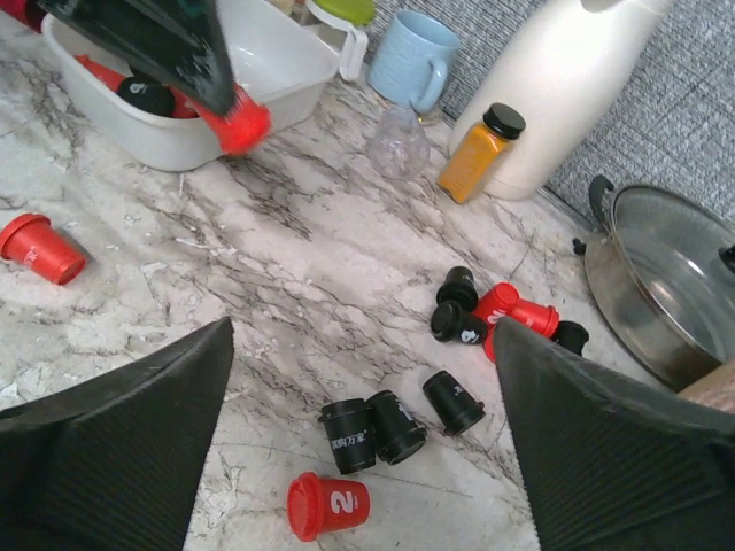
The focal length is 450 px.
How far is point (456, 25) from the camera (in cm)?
61.1
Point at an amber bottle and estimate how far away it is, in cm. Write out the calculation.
Location: (477, 155)
Endpoints: (447, 193), (513, 109)
Size in pixels = √((513 − 447)² + (193 − 109)²) = 107 px
Actual size ≈ 11.0 cm
Distance = focal length × actual size / size in pixels = 450 × 11.0 / 107 = 46.3 cm
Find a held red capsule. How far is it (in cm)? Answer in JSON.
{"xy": [250, 124], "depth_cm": 25.0}
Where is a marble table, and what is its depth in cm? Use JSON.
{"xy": [287, 276], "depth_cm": 37.4}
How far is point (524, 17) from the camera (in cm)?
56.8
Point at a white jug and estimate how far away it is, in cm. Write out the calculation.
Location: (574, 92)
Endpoints: (507, 44), (605, 115)
Size in pixels = √((605 − 507)² + (115 − 44)²) = 121 px
Actual size ≈ 12.7 cm
Distance = focal length × actual size / size in pixels = 450 × 12.7 / 121 = 47.2 cm
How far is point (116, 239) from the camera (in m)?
0.34
